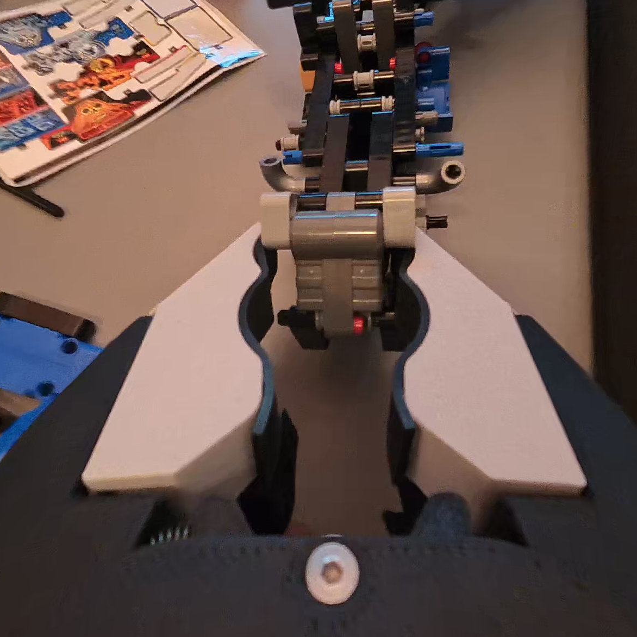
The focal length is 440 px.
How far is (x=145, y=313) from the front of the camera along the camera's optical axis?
0.182 metres

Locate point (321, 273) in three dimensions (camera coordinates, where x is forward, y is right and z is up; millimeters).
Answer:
(114, 1, 13)

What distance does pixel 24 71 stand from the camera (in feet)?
0.704

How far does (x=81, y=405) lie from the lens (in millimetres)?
77

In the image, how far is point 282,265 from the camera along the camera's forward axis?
192 millimetres

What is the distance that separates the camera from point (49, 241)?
19.0 centimetres

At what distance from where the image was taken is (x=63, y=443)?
0.072 metres

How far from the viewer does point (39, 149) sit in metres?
0.201

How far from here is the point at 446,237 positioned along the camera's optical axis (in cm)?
19.9

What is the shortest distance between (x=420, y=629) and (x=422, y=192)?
0.122 meters

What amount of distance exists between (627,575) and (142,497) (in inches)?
2.46

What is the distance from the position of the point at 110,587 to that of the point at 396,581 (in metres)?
0.031

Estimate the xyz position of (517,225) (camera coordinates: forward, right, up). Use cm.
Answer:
(20.2, 9.6, 4.7)

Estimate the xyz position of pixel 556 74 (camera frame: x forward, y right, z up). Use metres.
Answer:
(0.235, 0.140, 0.146)

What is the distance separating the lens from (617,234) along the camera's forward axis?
0.188 m
